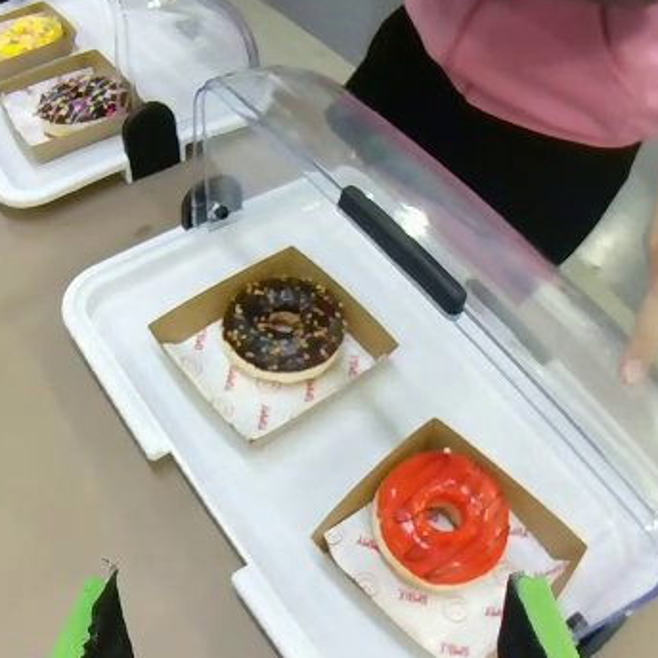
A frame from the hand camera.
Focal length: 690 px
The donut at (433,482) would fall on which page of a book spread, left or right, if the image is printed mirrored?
left
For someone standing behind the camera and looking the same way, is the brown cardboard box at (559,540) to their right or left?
right
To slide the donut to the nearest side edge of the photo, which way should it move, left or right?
right
